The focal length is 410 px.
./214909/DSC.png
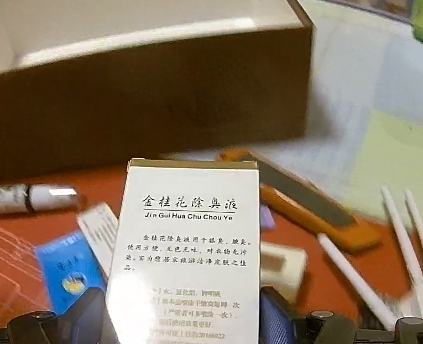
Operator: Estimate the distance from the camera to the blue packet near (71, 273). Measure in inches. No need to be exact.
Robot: about 12 in
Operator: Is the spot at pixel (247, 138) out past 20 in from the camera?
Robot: no
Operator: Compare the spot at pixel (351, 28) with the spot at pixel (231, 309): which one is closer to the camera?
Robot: the spot at pixel (231, 309)
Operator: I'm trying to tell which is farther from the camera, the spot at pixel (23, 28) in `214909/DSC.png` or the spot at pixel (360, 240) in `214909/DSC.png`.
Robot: the spot at pixel (23, 28) in `214909/DSC.png`
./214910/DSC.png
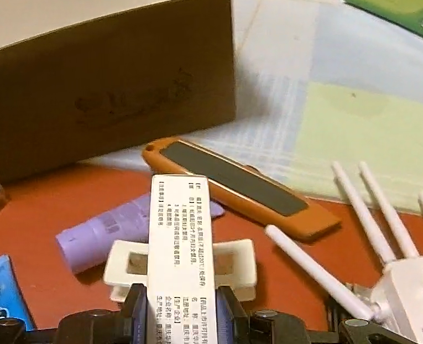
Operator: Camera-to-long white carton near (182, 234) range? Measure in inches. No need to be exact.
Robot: about 6 in
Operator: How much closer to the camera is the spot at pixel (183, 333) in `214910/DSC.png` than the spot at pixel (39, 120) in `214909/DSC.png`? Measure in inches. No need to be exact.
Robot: 8 in
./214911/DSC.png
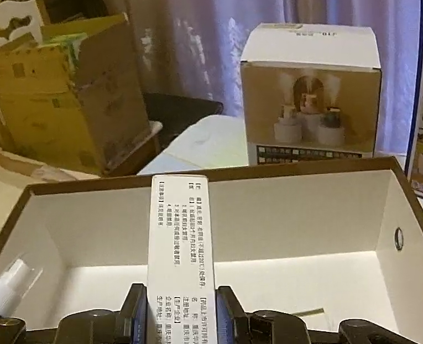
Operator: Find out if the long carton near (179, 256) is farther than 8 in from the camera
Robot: no
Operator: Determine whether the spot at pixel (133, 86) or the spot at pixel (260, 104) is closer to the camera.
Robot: the spot at pixel (260, 104)
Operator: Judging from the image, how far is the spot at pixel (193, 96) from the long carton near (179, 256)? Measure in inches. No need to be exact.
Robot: about 67 in
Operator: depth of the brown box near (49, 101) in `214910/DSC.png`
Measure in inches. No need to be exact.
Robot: about 11 in
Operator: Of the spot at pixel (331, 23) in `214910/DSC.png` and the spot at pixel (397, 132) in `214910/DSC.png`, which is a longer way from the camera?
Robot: the spot at pixel (331, 23) in `214910/DSC.png`
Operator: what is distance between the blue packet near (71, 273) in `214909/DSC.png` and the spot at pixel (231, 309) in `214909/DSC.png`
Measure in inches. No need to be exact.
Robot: about 8 in
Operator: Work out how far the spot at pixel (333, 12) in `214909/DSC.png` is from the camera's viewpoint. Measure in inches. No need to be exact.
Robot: about 22 in
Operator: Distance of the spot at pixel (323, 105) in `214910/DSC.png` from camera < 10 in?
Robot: no
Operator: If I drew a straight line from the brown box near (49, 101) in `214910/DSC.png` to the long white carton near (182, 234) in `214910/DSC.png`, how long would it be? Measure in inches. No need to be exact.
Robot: about 7 in
